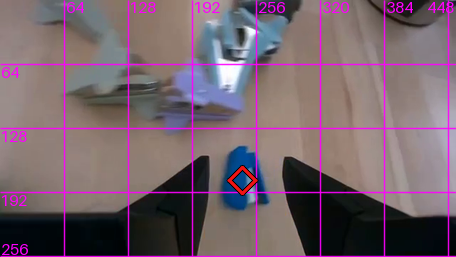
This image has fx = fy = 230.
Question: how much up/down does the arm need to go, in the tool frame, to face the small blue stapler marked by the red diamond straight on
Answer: 0.024 meters down

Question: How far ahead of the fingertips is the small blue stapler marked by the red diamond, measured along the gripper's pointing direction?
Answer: 0.026 meters

